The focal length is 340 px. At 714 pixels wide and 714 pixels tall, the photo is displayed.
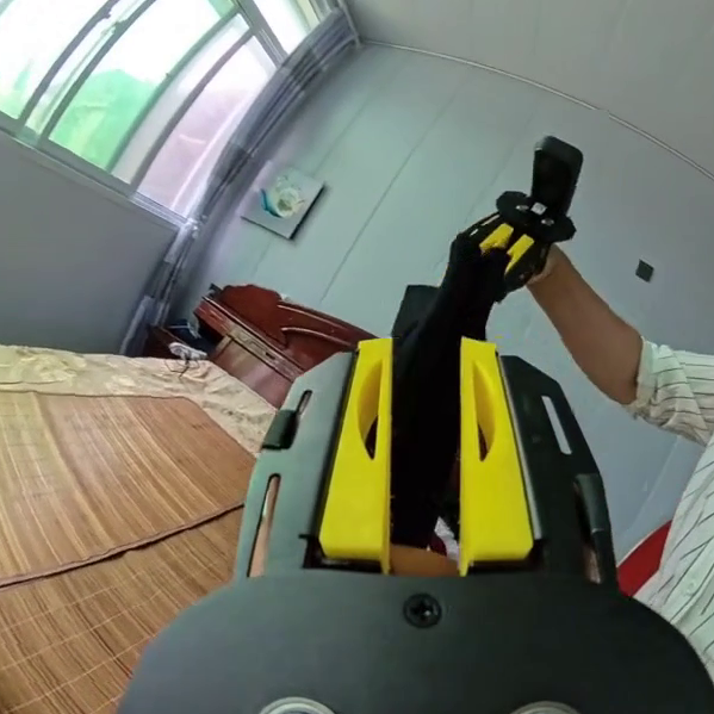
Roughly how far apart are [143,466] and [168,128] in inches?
88.68

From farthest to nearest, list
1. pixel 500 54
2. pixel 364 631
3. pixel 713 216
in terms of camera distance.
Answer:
pixel 500 54, pixel 713 216, pixel 364 631

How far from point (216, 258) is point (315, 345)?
1.304 m

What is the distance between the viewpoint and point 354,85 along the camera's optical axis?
2460mm

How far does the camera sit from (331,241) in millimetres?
2361

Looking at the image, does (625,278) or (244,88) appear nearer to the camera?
(625,278)

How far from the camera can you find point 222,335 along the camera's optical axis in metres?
2.315

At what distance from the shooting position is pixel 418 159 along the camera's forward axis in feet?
7.187

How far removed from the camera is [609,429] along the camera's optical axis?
5.364 feet

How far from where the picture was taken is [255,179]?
265.6 cm

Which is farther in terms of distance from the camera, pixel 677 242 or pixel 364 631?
pixel 677 242

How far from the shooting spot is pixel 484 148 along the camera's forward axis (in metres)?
2.030

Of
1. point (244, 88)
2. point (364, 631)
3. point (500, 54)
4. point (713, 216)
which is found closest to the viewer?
point (364, 631)

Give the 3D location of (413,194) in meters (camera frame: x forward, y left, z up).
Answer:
(2.179, -0.360, 1.140)

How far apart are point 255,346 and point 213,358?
335 mm

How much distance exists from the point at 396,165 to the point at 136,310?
7.602ft

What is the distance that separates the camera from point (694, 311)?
141.4 cm

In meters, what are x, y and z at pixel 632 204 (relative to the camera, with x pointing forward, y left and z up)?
(1.611, -1.813, 1.051)

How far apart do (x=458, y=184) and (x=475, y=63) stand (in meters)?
1.361

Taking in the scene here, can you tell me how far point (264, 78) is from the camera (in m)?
2.349

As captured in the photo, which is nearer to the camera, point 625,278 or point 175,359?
point 625,278

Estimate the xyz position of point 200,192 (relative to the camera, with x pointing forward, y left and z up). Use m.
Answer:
(2.435, 1.316, 1.293)

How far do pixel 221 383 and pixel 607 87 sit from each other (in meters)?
3.428
